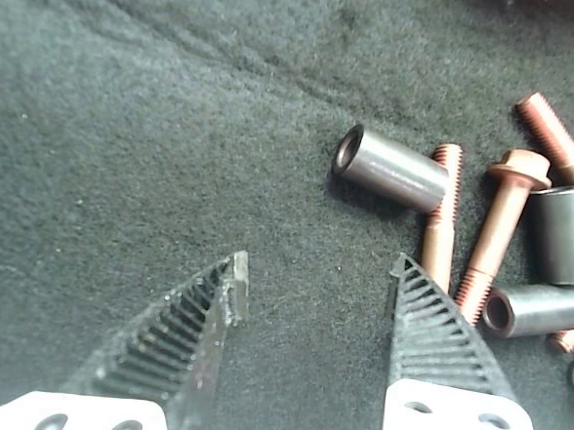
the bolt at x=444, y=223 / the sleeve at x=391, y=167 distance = 3.0 cm
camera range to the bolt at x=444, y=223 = 15.0 cm
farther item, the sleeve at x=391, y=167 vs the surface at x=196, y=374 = The sleeve at x=391, y=167
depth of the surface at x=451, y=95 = 16.2 cm
